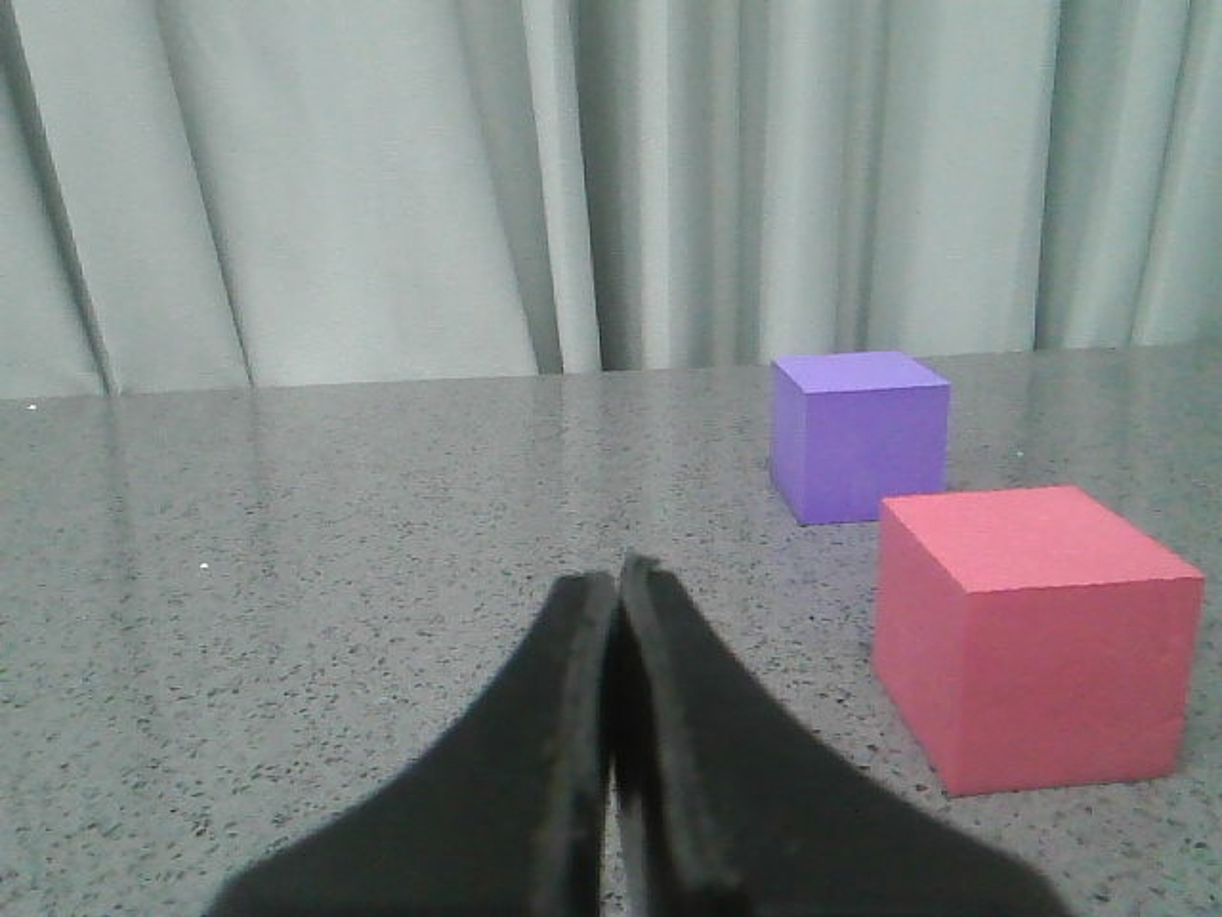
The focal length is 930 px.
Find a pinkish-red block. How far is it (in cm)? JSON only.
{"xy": [1037, 621], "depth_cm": 22.8}
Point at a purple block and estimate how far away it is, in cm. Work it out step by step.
Pixel: (860, 419)
Edges: (772, 437), (946, 437)
Size in pixels = 946 - 772 = 174 px
Real size ~ 7.8 cm
Distance from the camera = focal length * real size / size in pixels = 930 * 7.8 / 174 = 41.7 cm
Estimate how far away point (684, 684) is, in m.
0.088
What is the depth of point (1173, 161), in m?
0.635
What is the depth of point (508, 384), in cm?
63.8
